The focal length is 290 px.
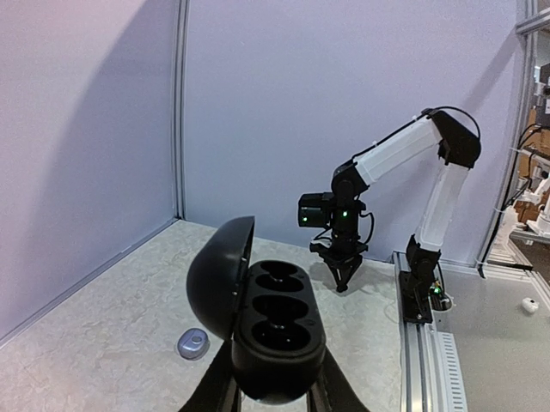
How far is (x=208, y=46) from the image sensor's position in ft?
2.644

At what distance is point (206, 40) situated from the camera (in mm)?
801

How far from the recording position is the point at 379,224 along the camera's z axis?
0.833m

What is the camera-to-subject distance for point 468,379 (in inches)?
15.39

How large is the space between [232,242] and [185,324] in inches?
20.38

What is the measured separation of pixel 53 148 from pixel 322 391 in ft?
2.166

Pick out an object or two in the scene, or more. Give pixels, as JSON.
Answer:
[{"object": "case", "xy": [280, 321]}]

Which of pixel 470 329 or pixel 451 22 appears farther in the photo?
pixel 451 22

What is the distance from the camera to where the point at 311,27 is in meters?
0.700

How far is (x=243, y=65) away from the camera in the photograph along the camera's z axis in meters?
0.796

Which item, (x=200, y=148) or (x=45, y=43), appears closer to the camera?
(x=45, y=43)

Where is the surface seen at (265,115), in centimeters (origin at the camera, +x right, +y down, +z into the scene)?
(-2.2, -25.3, 82.7)

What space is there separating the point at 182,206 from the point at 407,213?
0.756 metres

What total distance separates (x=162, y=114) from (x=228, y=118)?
0.207 m

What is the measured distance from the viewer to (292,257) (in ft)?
2.592

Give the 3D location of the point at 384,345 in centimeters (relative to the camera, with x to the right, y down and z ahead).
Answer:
(21.8, 27.9, 49.6)

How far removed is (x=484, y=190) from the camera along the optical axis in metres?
0.688
